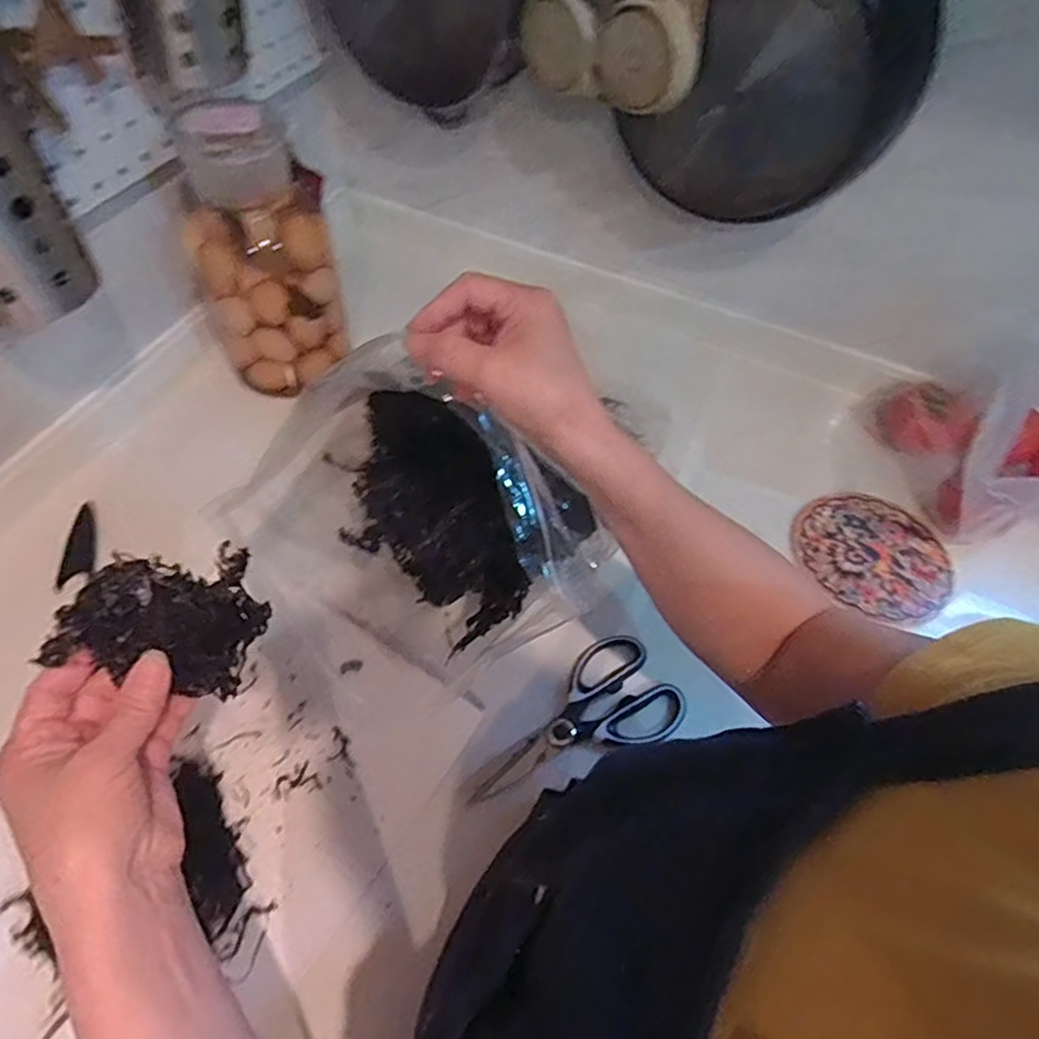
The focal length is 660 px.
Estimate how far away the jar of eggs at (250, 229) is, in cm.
69.4
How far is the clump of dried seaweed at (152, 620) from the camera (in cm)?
31.8
